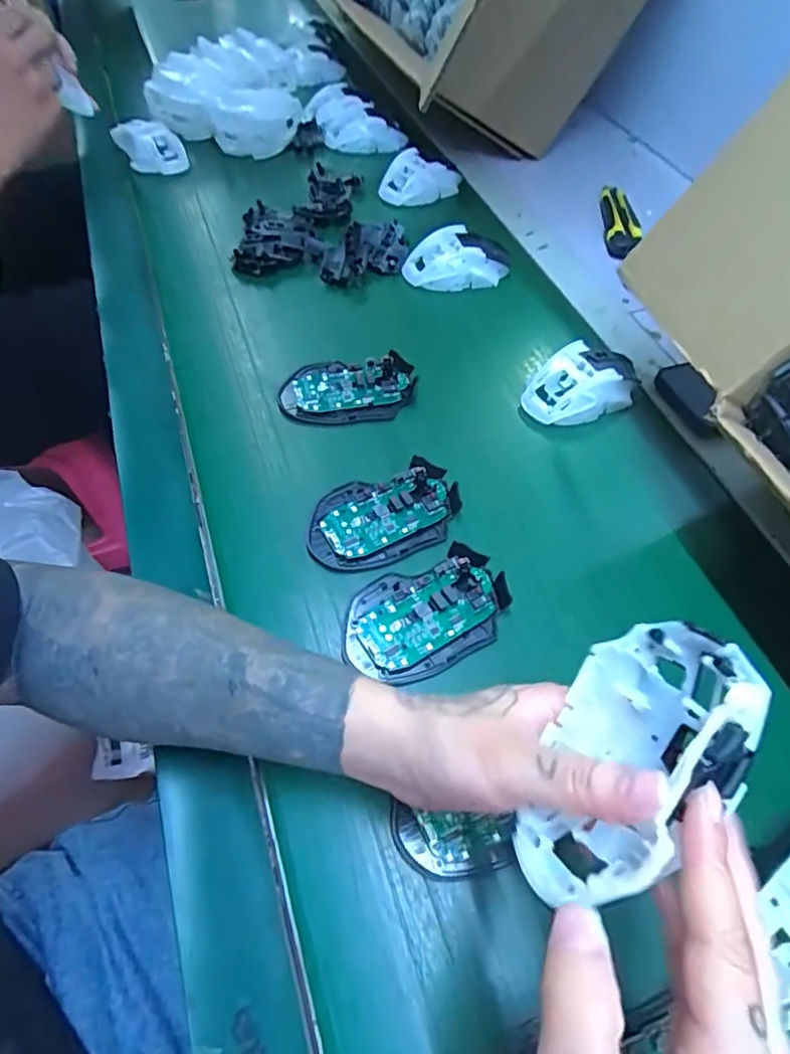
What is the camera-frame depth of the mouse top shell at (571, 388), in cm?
50.4
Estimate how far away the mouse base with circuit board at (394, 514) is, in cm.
42.1
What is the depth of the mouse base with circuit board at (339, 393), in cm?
49.3
